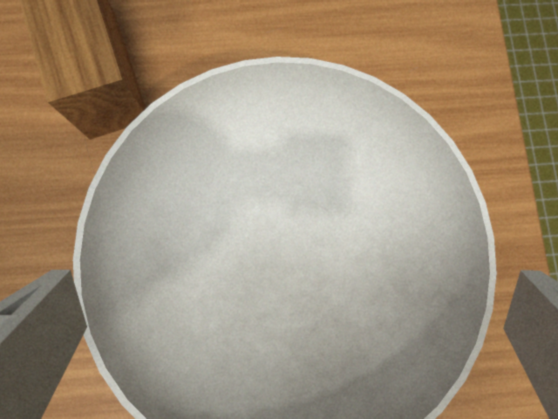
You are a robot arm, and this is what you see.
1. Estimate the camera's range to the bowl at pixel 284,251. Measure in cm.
25.0
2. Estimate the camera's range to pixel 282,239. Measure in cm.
25.2
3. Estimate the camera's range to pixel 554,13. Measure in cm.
107.1
